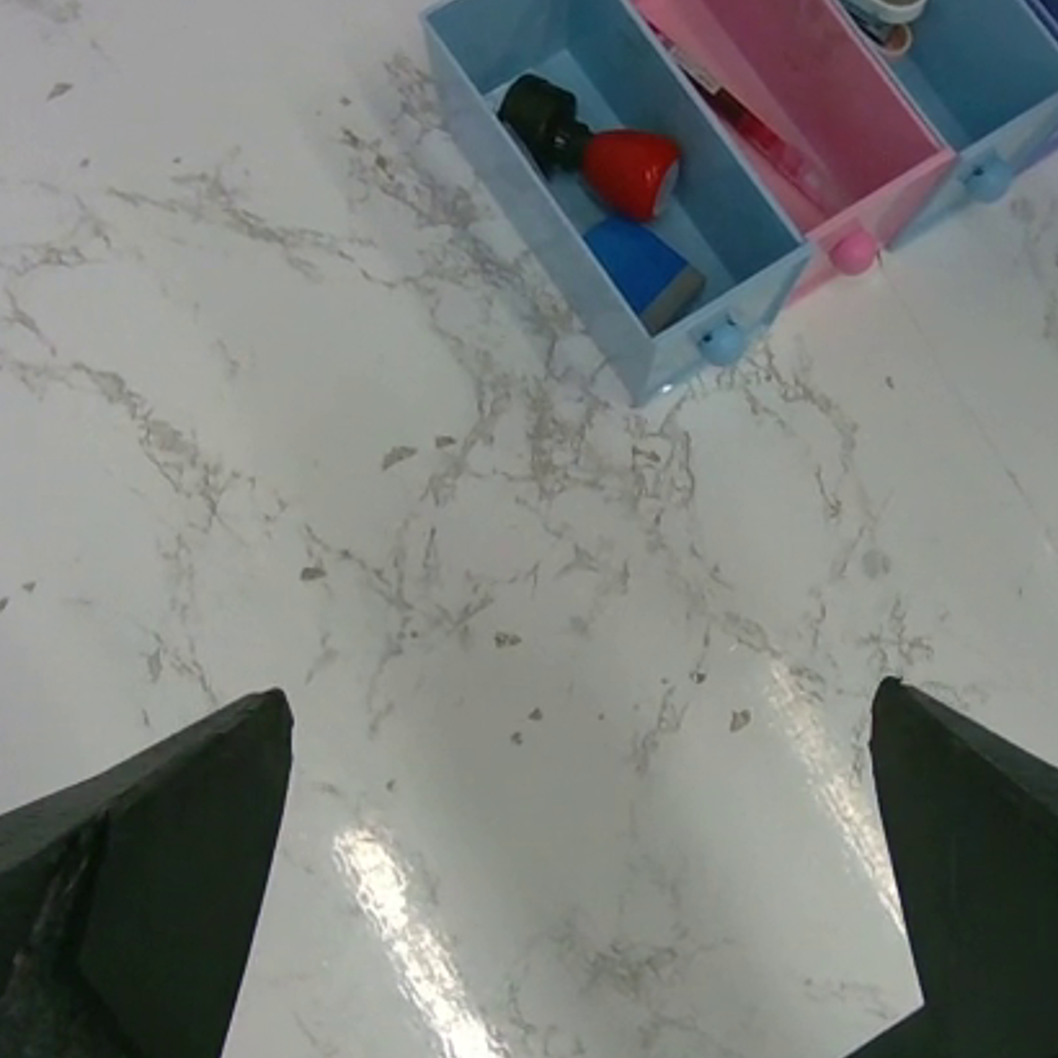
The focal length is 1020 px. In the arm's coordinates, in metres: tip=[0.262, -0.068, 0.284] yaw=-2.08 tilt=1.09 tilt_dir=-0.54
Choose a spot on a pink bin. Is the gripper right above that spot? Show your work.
Pink bin: at (754, 21)
Spot straight below the gripper: (542, 764)
Offset right in the image ≈ 0.092 m
Offset up in the image ≈ 0.330 m
Image right, in the arm's axes = (cos(yaw), sin(yaw)) = (cos(-2.08), sin(-2.08)) = (-0.487, -0.873)
Image up, in the arm's axes = (-sin(yaw), cos(yaw)) = (0.873, -0.487)
Move = offset right × image right + offset up × image up = 0.092 × (-0.487, -0.873) + 0.330 × (0.873, -0.487) = (0.243, -0.241) m
New position = tip + move = (0.262, -0.068) + (0.243, -0.241) = (0.505, -0.309) m
Distance to move = √(0.243² + (-0.241)²) = 0.342 m
Lined up (within 0.02 m)? 0.342 ≥ 0.02, so no
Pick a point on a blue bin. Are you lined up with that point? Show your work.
Blue bin: at (548, 16)
Spot straight below the gripper: (542, 764)
Offset right in the image ≈ -0.001 m
Offset up in the image ≈ 0.320 m
Image right, in the arm's axes = (cos(yaw), sin(yaw)) = (cos(-2.08), sin(-2.08)) = (-0.487, -0.873)
Image up, in the arm's axes = (-sin(yaw), cos(yaw)) = (0.873, -0.487)
Move = offset right × image right + offset up × image up = -0.001 × (-0.487, -0.873) + 0.320 × (0.873, -0.487) = (0.280, -0.155) m
New position = tip + move = (0.262, -0.068) + (0.280, -0.155) = (0.542, -0.223) m
Distance to move = √(0.280² + (-0.155)²) = 0.320 m
Lined up (within 0.02 m)? 0.320 ≥ 0.02, so no
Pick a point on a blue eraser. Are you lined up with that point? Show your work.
Blue eraser: at (643, 267)
Spot straight below the gripper: (542, 764)
Offset right in the image ≈ 0.041 m
Offset up in the image ≈ 0.208 m
Image right, in the arm's axes = (cos(yaw), sin(yaw)) = (cos(-2.08), sin(-2.08)) = (-0.487, -0.873)
Image up, in the arm's axes = (-sin(yaw), cos(yaw)) = (0.873, -0.487)
Move = offset right × image right + offset up × image up = 0.041 × (-0.487, -0.873) + 0.208 × (0.873, -0.487) = (0.162, -0.137) m
New position = tip + move = (0.262, -0.068) + (0.162, -0.137) = (0.424, -0.205) m
Distance to move = √(0.162² + (-0.137)²) = 0.212 m
Lined up (within 0.02 m)? 0.212 ≥ 0.02, so no
